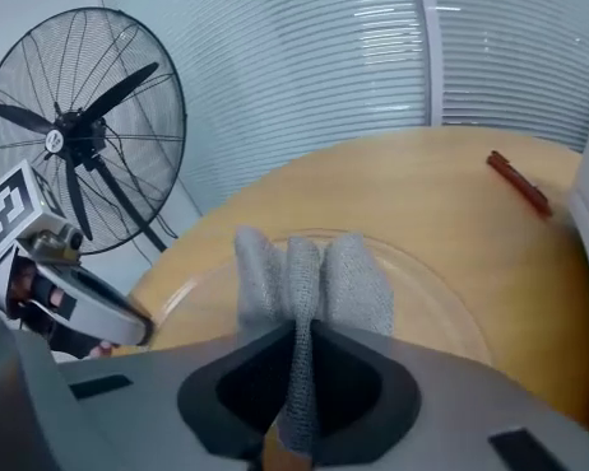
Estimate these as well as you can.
Estimate how far from the lens the grey cloth at (304, 273) is.
[A] 437mm [B] 56mm [C] 220mm [D] 111mm
-> D
What's the range from the camera to the point at (149, 83)?
[A] 373mm [B] 599mm
-> A
How far does the point at (181, 178) lie from the point of view of this shot?
[A] 422mm [B] 199mm [C] 897mm
-> C
Depth estimate for the point at (232, 164), please.
[A] 2926mm [B] 747mm [C] 1478mm
-> B
What's the depth to the point at (455, 348)?
[A] 154mm [B] 80mm
-> B
